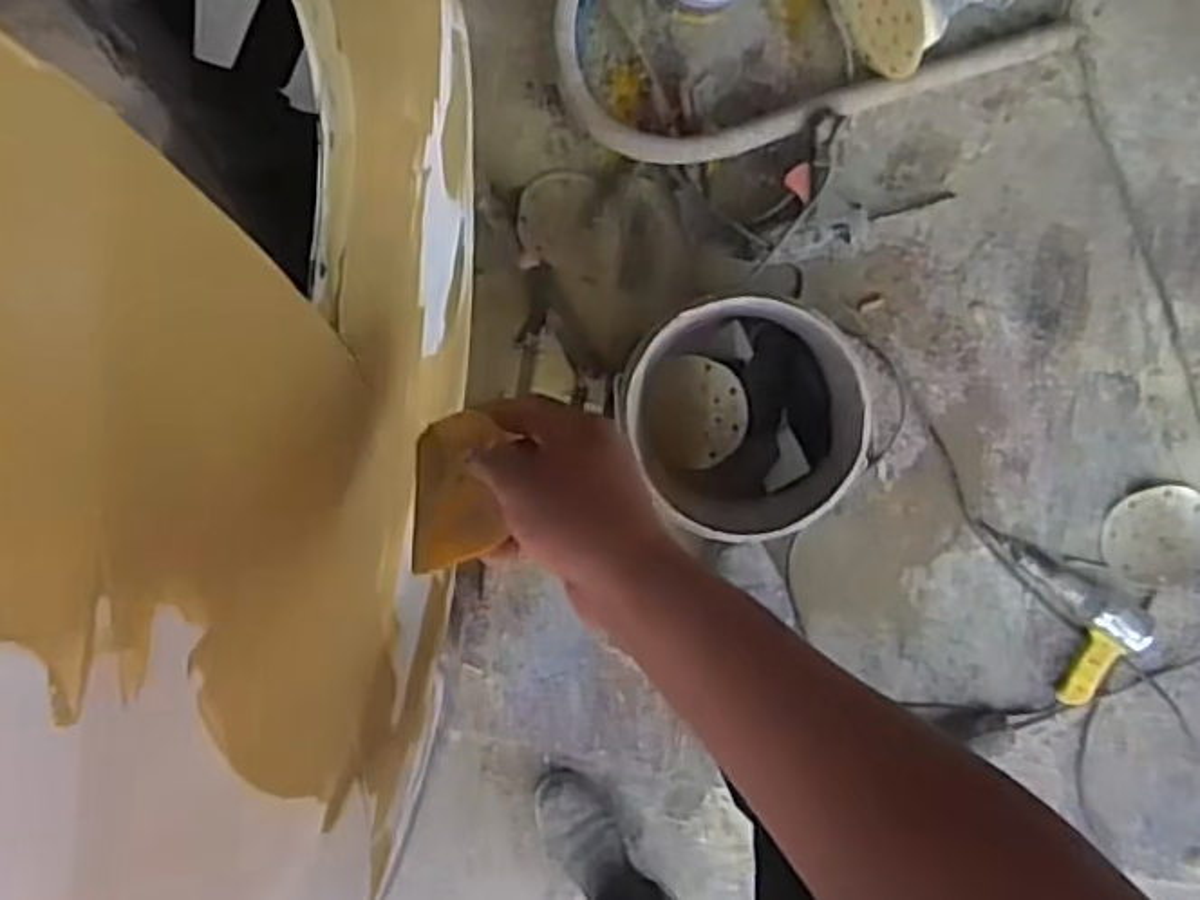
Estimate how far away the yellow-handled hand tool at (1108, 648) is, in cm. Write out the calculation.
Edge pixels: (1055, 697), (1144, 612)
Real span across the line of sight ~ 15.7 cm
Span in the image = sqrt((1144 - 1055)**2 + (697 - 612)**2) = 123 px
Focal length ~ 1030 px
Depth = focal length * real span / span in the image = 1030 * 15.7 / 123 = 131.5 cm
